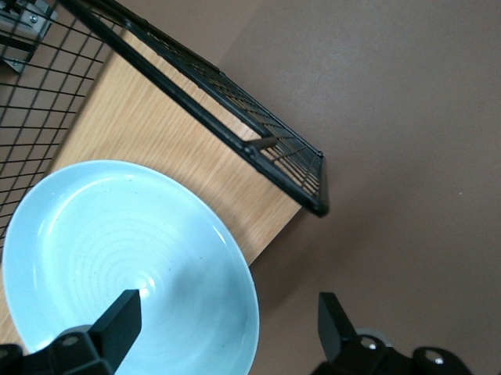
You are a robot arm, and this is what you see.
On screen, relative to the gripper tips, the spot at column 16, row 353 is lower.
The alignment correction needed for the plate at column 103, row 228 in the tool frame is 0.091 metres left and 0.027 metres up.
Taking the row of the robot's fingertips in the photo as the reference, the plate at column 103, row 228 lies above it.
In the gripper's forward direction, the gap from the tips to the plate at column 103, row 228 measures 0.047 metres.
